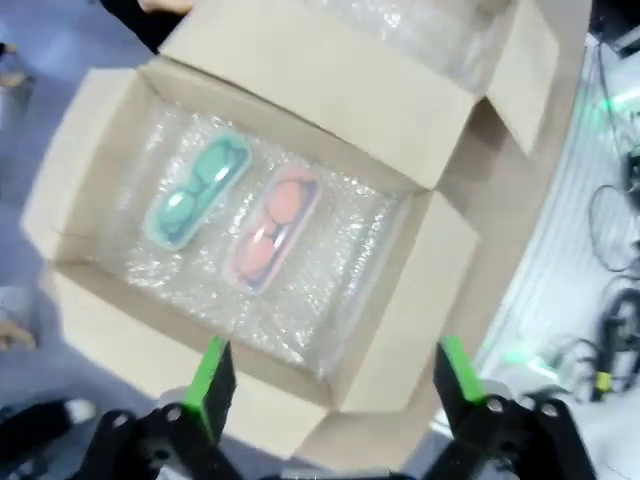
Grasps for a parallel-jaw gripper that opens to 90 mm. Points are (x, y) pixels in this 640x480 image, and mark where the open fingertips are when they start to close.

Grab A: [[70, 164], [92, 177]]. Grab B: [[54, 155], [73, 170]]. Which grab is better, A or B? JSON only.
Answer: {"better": "A", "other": "finger_hits_object"}

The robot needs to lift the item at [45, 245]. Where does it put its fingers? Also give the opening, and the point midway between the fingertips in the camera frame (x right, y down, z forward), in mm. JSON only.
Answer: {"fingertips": [[58, 171], [95, 188]], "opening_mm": 63, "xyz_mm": [-282, -76, 349]}

